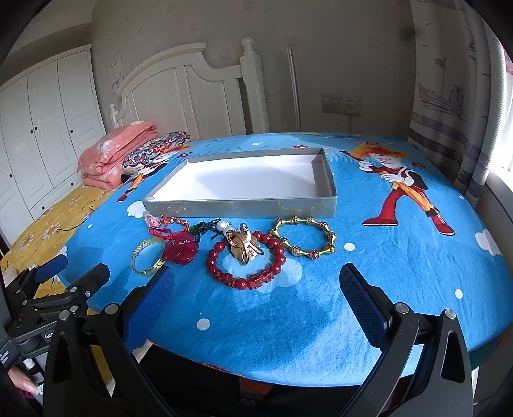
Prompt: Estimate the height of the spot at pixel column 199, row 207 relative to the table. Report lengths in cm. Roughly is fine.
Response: It's 2 cm up.

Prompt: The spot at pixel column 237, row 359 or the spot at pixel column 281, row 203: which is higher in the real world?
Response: The spot at pixel column 281, row 203 is higher.

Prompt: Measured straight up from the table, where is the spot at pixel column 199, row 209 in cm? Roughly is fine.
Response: It's 2 cm up.

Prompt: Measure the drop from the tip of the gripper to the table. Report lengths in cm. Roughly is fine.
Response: The tips are 6 cm up.

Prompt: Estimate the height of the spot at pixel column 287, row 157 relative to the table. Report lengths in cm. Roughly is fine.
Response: Its height is 2 cm.

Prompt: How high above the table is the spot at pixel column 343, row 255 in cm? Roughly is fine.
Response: Its height is 0 cm.

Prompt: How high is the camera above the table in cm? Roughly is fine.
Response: It's 16 cm up.

